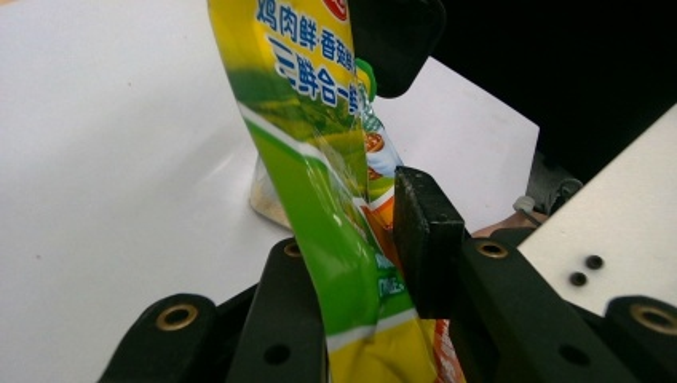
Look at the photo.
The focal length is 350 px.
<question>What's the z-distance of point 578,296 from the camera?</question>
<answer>About 9.9 centimetres from the camera.</answer>
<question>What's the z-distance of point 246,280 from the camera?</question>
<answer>About 24.4 centimetres from the camera.</answer>
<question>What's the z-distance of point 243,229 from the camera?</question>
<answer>About 26.2 centimetres from the camera.</answer>
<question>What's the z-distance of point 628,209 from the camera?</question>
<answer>About 10.1 centimetres from the camera.</answer>
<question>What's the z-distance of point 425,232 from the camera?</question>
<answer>About 7.6 centimetres from the camera.</answer>
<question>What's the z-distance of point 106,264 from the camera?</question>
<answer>About 22.0 centimetres from the camera.</answer>
